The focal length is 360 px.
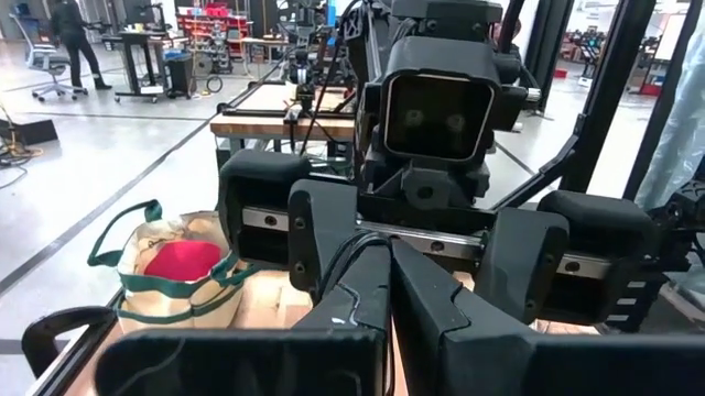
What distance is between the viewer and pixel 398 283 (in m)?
0.09

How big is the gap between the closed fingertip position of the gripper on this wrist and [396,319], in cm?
2.2

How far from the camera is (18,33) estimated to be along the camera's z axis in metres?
4.77

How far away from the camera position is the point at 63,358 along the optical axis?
1.437ft

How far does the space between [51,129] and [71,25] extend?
1841 mm

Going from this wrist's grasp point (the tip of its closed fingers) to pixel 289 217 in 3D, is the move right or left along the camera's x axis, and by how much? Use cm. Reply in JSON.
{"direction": "left", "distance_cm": 3.9}

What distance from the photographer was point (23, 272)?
1.89 m

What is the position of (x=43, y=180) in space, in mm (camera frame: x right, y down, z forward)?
(-2591, -169, 2935)

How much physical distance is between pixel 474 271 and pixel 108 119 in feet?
18.42

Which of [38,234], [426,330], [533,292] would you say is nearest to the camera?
[426,330]

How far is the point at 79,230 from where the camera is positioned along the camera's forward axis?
227.8cm

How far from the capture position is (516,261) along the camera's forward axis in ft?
0.44

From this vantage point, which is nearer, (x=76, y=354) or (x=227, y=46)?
(x=76, y=354)

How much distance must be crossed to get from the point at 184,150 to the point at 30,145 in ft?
5.05

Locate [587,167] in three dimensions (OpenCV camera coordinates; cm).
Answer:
(38.8, -5.6, 58.9)

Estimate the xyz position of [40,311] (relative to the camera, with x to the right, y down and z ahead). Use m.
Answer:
(-1.462, 0.515, 1.639)

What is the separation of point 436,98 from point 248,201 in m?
0.10

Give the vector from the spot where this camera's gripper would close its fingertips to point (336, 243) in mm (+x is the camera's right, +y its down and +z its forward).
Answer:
(-17, -3, 30)

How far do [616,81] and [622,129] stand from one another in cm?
456.1

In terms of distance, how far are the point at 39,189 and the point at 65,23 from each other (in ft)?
10.50

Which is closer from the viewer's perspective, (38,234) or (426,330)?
(426,330)

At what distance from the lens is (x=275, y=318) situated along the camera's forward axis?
1.777 feet

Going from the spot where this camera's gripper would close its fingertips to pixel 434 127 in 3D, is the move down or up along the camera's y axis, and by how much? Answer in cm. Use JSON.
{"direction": "up", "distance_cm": 5.3}

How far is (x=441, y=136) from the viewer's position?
0.536ft

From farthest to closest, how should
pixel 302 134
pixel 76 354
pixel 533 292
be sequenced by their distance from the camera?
1. pixel 302 134
2. pixel 76 354
3. pixel 533 292

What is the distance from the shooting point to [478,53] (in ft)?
0.49

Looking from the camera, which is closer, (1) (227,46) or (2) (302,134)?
(2) (302,134)
